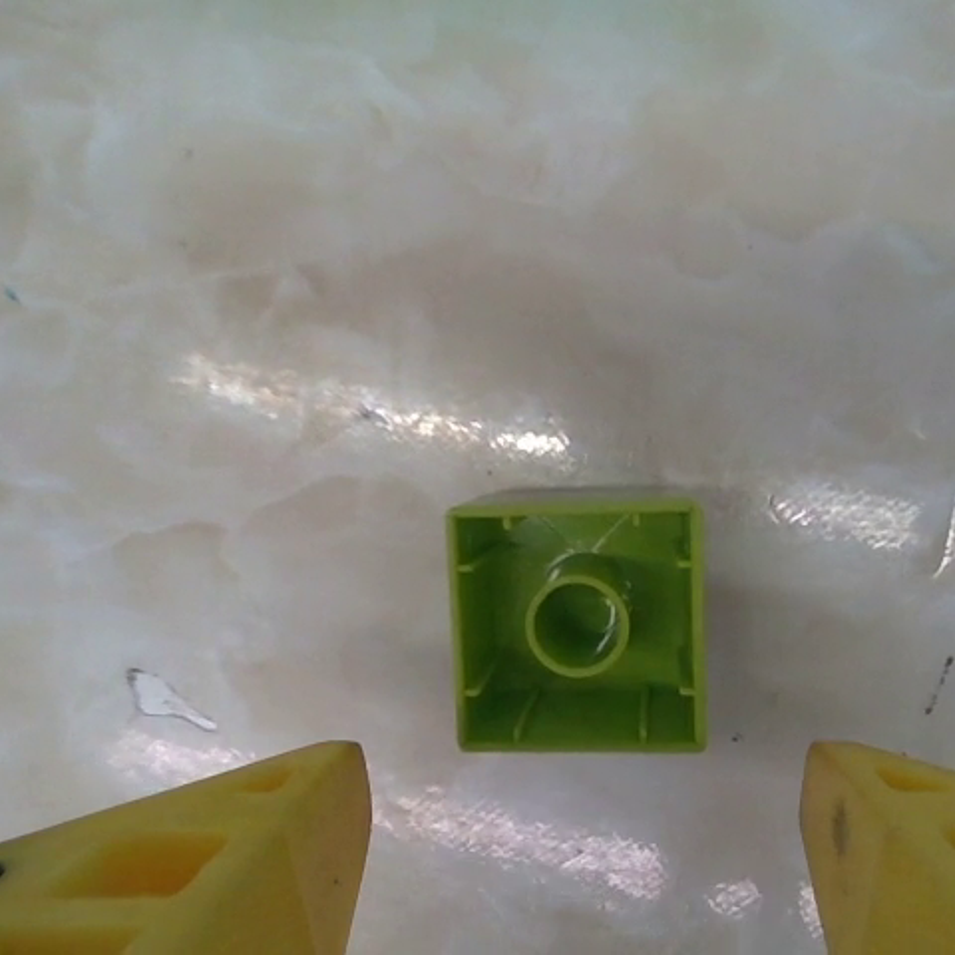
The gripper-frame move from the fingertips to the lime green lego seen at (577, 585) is 0.1cm to the left, 1.4cm up and 2.2cm forward.
